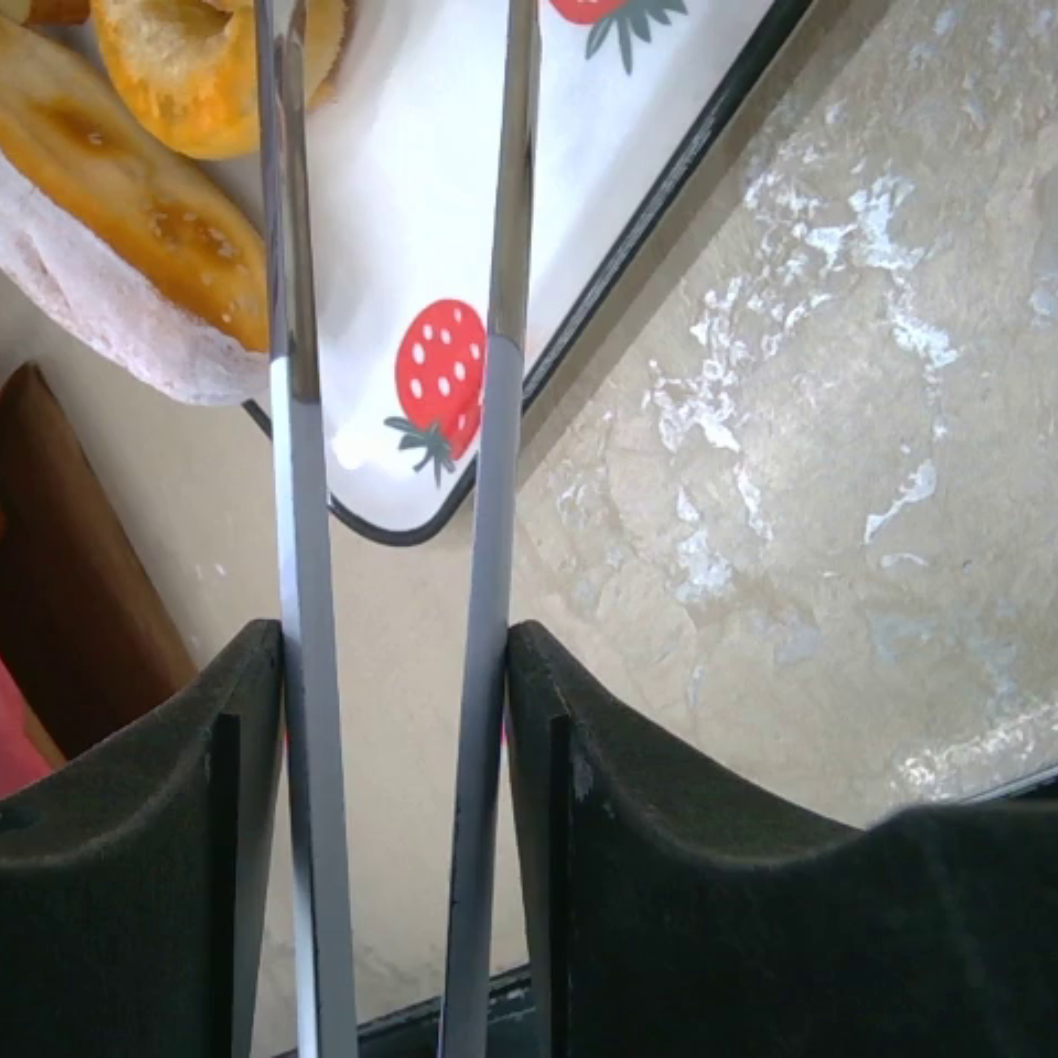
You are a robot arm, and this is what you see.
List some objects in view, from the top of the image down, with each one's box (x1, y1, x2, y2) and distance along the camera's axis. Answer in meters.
- white strawberry-print tray: [306, 0, 809, 544], 0.276 m
- orange and white bread: [93, 0, 346, 159], 0.271 m

